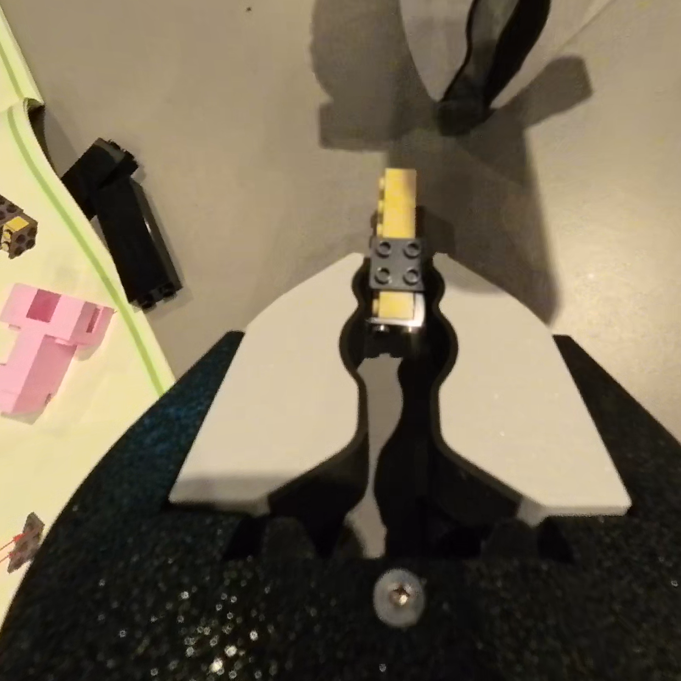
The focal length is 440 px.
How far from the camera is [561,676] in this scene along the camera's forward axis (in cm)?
4.6

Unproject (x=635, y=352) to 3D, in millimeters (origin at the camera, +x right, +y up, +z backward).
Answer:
(90, -3, -125)

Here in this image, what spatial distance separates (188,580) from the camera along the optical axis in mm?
61

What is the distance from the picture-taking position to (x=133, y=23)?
19.5 cm

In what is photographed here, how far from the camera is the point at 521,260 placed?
0.452 feet

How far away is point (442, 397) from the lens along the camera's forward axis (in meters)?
0.080

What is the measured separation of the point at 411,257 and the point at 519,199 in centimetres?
5.1

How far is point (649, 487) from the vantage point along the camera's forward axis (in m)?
0.063

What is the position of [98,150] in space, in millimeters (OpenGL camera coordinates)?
(-91, 74, -175)

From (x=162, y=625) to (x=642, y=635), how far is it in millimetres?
51

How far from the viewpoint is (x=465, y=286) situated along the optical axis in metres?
0.107

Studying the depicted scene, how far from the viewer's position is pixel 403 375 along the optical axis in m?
0.141

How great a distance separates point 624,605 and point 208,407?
0.066 m

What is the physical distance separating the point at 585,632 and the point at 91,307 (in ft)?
0.517

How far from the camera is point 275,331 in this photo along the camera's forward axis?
0.098 metres

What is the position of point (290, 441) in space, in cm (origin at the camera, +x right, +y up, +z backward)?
(-0.7, -1.6, -7.6)

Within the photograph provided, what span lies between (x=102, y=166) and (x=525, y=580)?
0.620 ft
